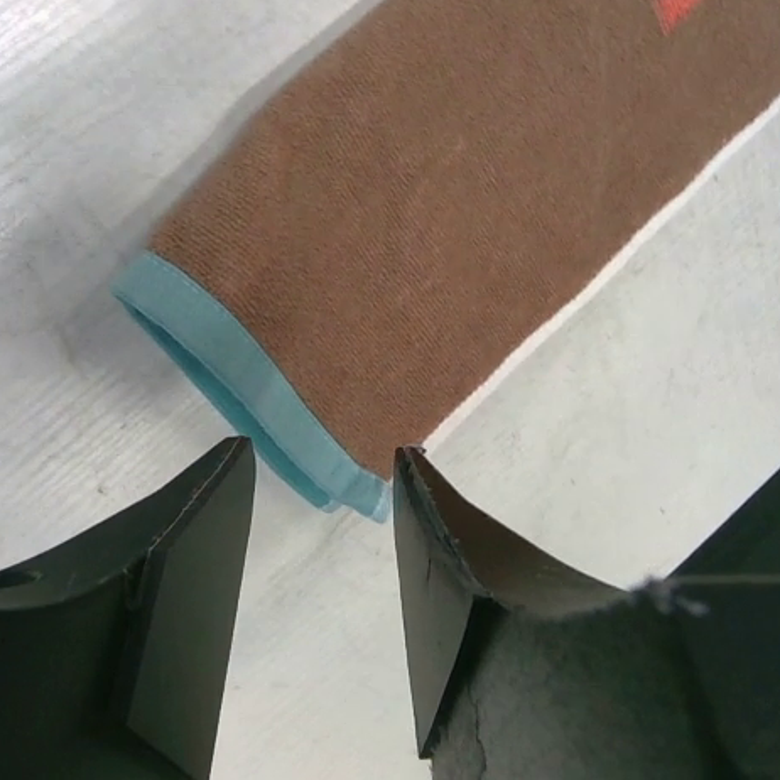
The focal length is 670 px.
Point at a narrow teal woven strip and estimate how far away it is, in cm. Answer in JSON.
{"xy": [183, 316], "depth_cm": 17.6}
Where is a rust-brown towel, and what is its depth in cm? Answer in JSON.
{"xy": [456, 164], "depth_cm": 22.1}
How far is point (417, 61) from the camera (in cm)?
20.4
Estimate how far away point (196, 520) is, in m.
0.10
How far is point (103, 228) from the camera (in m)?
0.19
